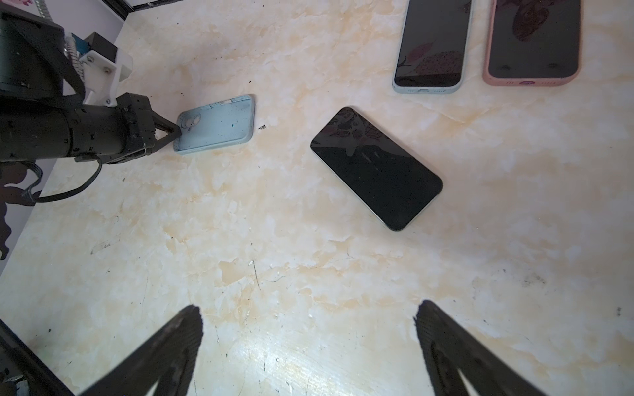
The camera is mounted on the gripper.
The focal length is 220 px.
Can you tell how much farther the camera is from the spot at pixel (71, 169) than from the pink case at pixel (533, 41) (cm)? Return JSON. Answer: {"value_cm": 25.1}
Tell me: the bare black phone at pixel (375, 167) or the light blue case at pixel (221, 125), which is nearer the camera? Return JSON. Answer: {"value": "bare black phone"}
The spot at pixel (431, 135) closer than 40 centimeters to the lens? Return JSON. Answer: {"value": true}
